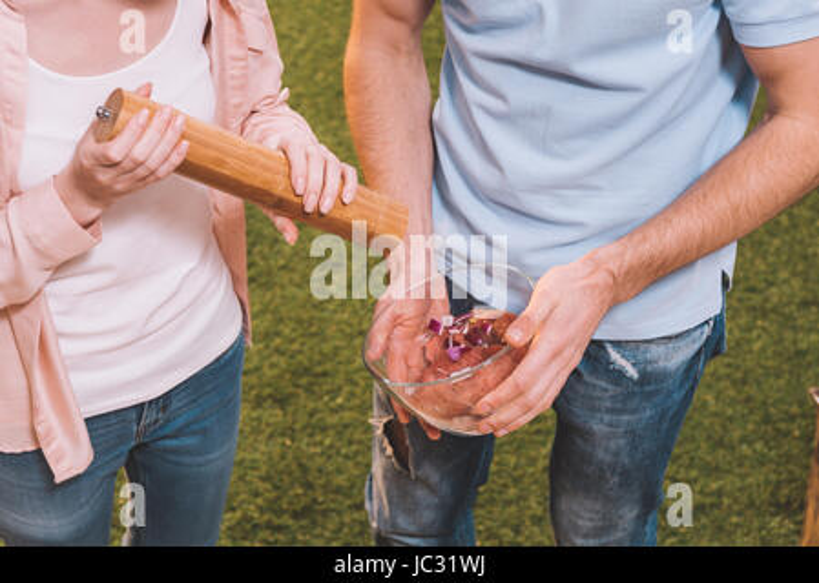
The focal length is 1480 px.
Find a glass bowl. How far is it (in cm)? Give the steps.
Position in the image: (449, 376)
Opposite edges: (413, 412), (513, 266)
Size in pixels = sqrt((513 - 413)**2 + (412 - 266)**2) = 177 px
Real size ~ 20.1 cm
Distance = focal length * real size / size in pixels = 1480 * 20.1 / 177 = 168.1 cm
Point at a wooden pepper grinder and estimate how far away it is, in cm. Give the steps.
Position in the image: (256, 173)
Opposite edges: (99, 108), (402, 235)
Size in pixels = sqrt((402 - 99)**2 + (235 - 108)**2) = 329 px
Real size ~ 34.0 cm
Distance = focal length * real size / size in pixels = 1480 * 34.0 / 329 = 152.9 cm
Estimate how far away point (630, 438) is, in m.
1.92
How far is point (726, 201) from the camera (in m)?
1.73
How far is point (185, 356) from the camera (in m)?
1.83
